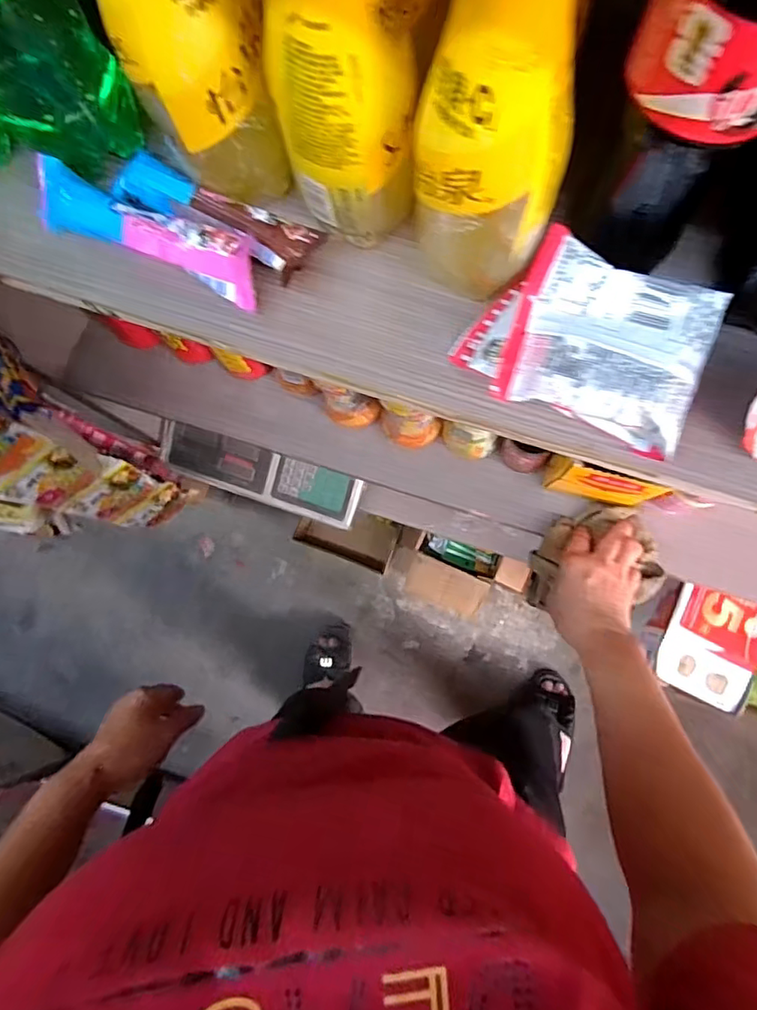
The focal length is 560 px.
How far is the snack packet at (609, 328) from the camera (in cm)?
28.9
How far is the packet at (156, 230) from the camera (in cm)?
31.2
